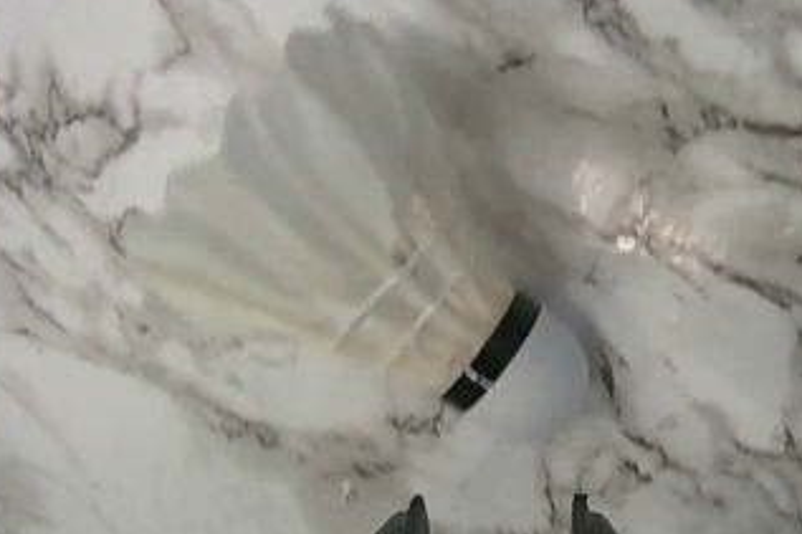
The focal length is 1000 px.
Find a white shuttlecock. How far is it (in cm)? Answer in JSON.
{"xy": [320, 231], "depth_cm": 17.0}
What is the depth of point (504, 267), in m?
0.206
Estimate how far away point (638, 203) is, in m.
0.188
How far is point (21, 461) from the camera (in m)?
0.308
